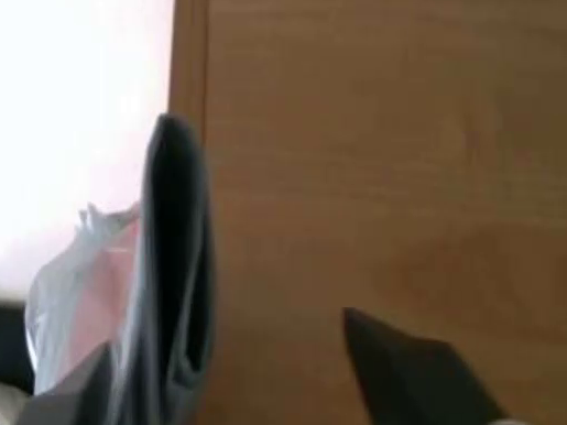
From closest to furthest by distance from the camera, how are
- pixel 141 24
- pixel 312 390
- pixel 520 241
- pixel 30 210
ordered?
pixel 312 390 → pixel 520 241 → pixel 141 24 → pixel 30 210

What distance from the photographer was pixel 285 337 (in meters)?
0.154

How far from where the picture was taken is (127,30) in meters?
0.362

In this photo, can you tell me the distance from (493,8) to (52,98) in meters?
0.307

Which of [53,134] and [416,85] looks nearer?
[416,85]

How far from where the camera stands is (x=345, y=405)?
15.0cm

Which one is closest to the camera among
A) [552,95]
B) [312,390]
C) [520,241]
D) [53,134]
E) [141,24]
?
[312,390]

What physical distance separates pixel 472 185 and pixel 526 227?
0.064ft

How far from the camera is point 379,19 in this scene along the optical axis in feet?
0.712

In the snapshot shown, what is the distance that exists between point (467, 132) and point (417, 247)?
0.142ft

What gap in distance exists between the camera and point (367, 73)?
0.204 m

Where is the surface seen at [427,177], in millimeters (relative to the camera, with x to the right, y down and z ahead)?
(47, -8, 189)

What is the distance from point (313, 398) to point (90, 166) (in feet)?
1.171

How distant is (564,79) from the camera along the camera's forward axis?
222 millimetres

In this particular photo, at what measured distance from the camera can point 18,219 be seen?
1.639 feet

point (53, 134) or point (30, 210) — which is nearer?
point (53, 134)

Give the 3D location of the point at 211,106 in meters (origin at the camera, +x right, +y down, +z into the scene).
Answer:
(-0.025, -0.027, 0.184)

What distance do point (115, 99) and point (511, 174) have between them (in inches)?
11.65

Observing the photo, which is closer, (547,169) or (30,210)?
(547,169)

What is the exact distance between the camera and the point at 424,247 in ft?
0.581

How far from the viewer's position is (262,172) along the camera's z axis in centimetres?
17.7

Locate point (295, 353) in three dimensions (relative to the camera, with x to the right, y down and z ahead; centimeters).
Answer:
(0.3, 3.0, 15.3)

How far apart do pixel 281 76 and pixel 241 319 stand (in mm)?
73
